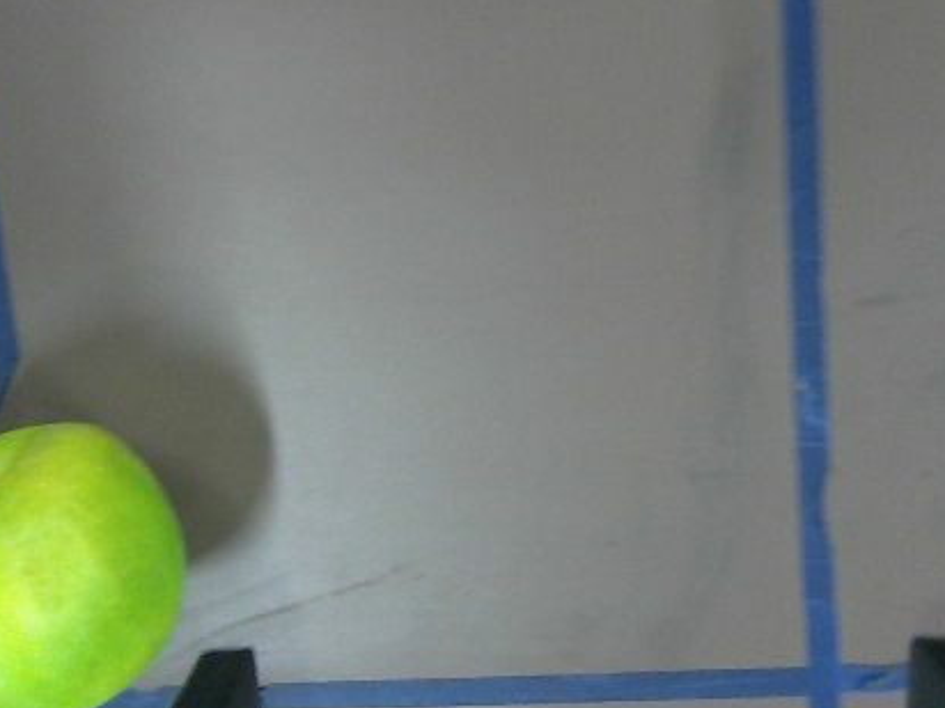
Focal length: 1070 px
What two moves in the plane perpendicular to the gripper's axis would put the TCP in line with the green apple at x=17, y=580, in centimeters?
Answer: 13.2 centimeters to the left, 2.8 centimeters down.
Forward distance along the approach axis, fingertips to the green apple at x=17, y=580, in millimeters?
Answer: 102 millimeters.
